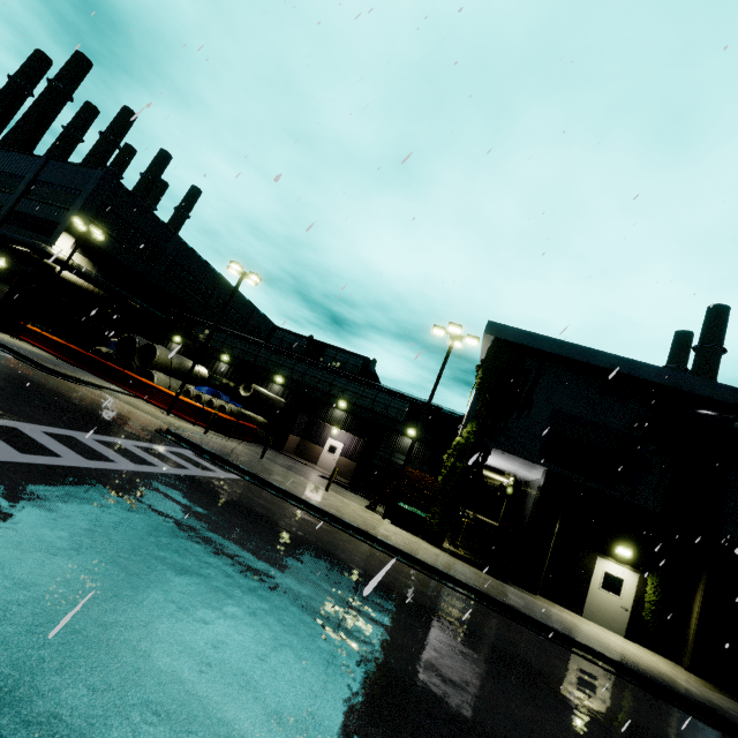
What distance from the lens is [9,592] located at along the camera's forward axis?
3.79 meters

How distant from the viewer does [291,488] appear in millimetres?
14875

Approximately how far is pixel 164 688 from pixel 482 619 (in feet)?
28.6

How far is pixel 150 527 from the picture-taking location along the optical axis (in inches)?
261

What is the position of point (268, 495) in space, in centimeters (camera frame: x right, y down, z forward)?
(-361, 451, 1319)

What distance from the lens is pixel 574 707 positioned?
6875 mm

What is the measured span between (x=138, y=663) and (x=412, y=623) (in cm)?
546

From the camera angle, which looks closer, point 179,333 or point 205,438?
point 205,438

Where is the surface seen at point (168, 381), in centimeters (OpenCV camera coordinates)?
(-1442, 87, 2659)

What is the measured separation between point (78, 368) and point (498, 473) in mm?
30038

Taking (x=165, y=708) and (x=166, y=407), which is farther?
(x=166, y=407)

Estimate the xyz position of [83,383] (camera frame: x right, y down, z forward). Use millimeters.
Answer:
(-15565, 786, 20125)

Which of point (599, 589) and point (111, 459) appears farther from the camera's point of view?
point (599, 589)

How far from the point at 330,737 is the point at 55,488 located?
6097 mm

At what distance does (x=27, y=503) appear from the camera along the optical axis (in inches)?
222

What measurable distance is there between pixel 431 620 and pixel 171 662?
599 centimetres

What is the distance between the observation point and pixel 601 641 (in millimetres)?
11820

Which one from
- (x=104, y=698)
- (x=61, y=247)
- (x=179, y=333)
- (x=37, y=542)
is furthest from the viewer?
(x=179, y=333)

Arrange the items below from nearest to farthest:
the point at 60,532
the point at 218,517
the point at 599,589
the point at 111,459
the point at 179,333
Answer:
the point at 60,532
the point at 218,517
the point at 111,459
the point at 599,589
the point at 179,333

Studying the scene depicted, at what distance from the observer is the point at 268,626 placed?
17.0ft

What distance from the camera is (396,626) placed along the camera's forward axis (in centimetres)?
698

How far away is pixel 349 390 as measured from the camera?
29.8m

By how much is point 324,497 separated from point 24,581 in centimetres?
1272
